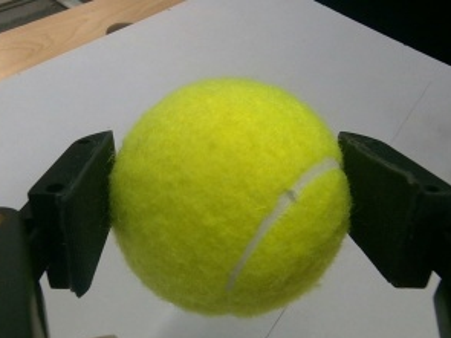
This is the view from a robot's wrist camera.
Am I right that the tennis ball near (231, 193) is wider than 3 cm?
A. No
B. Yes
B.
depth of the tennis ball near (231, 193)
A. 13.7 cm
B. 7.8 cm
B.
